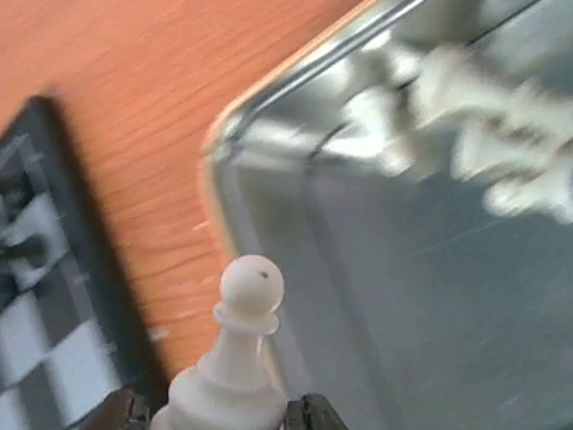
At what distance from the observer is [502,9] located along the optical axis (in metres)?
0.18

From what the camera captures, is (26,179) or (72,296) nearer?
(72,296)

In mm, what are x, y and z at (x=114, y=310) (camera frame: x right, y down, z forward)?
(-67, 37, 256)

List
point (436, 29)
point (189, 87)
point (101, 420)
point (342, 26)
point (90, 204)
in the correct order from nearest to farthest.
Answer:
point (101, 420) → point (342, 26) → point (436, 29) → point (189, 87) → point (90, 204)

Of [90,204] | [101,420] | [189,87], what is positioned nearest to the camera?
[101,420]

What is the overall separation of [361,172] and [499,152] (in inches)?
1.79

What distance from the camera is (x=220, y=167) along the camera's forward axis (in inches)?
7.03

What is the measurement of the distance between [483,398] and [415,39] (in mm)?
96

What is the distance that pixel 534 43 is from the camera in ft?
0.59

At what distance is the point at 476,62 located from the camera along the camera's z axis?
0.619 feet

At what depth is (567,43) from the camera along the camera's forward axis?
0.18 meters

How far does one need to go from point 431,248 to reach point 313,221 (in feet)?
0.12

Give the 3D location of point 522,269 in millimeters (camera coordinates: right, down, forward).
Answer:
(61, 14, 181)

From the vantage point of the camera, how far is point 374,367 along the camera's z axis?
202 millimetres

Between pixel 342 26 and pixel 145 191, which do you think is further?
pixel 145 191

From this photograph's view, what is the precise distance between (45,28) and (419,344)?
23.5 cm

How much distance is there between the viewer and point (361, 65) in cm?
17.6

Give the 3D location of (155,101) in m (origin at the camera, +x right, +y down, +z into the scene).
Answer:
(-0.054, -0.047, 0.267)

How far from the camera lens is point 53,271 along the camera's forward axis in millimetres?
277

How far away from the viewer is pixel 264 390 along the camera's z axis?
0.09 metres

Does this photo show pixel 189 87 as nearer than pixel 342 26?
No

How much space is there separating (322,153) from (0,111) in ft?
0.67

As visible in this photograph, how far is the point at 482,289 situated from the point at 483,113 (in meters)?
0.05
